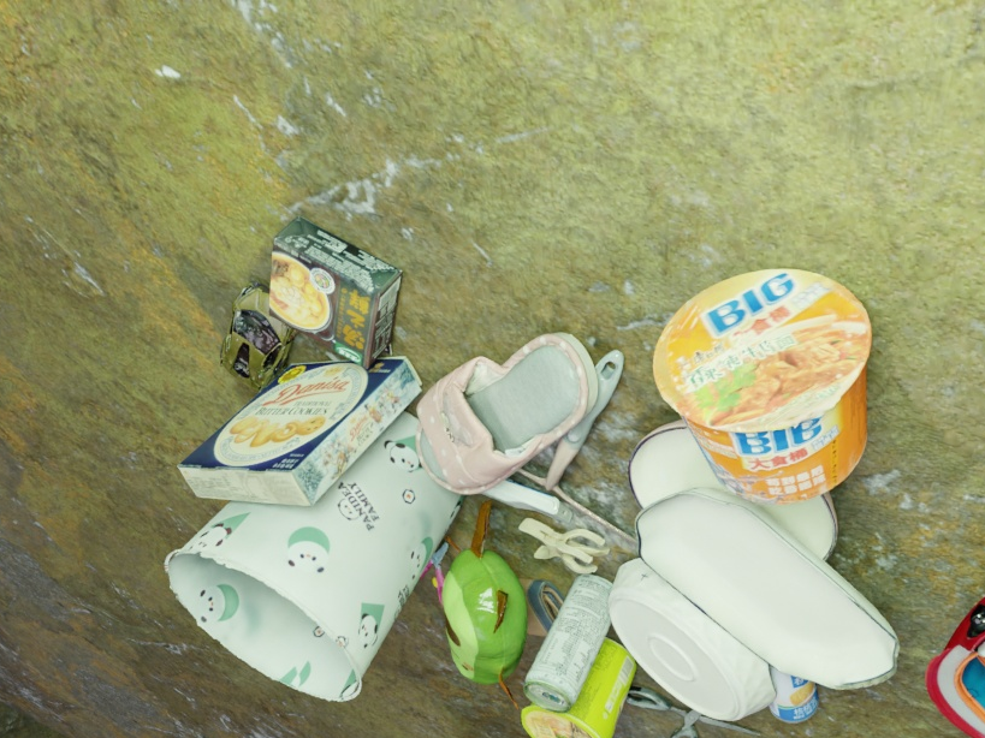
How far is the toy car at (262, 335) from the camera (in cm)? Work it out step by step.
Edges: (265, 286), (239, 377)
Real span ≈ 9.8 cm
Span in pixels = √((265 - 239)² + (377 - 286)²) = 95 px
Focal length ≈ 1100 px
Distance from the camera = focal length · real span / span in pixels = 1100 · 9.8 / 95 = 113.5 cm
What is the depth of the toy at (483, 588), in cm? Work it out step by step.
Edges: (477, 518), (511, 699)
Real span ≈ 20.0 cm
Span in pixels = √((511 - 477)² + (699 - 518)²) = 184 px
Distance from the camera = focal length · real span / span in pixels = 1100 · 20.0 / 184 = 119.6 cm
